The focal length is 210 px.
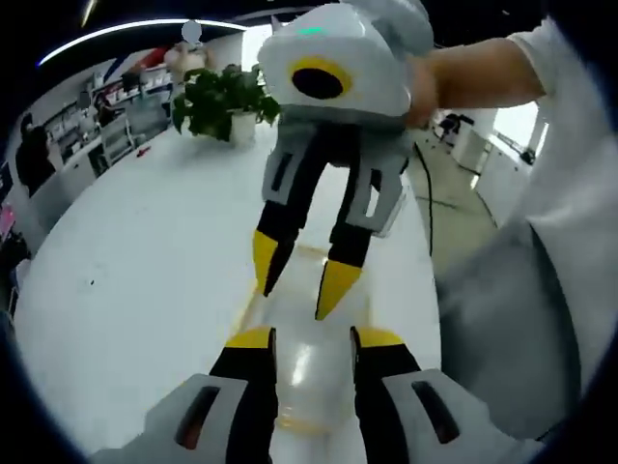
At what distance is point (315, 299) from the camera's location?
257 millimetres

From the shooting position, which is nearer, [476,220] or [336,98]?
[336,98]

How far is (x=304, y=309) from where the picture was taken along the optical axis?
246mm

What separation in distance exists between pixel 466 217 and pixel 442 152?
2.094 metres

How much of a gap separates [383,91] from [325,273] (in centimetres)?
10.4

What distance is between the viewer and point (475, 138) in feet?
7.423

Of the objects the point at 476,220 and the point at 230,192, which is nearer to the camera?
the point at 230,192

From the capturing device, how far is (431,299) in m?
0.261

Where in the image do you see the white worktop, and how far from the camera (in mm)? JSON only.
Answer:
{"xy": [145, 280], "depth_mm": 241}

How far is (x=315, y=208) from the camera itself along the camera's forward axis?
388 mm

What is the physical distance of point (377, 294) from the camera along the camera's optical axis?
0.876 ft

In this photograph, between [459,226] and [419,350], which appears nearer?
[419,350]

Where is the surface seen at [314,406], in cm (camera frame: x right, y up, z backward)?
(0.0, -18.5, -16.1)

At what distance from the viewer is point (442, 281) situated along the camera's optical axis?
0.916 feet

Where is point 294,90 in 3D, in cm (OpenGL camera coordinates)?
(-0.9, 6.9, -8.2)

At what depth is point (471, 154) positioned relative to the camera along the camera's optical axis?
247.4cm

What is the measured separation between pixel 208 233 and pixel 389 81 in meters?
0.344

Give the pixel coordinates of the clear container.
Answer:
(307,372)
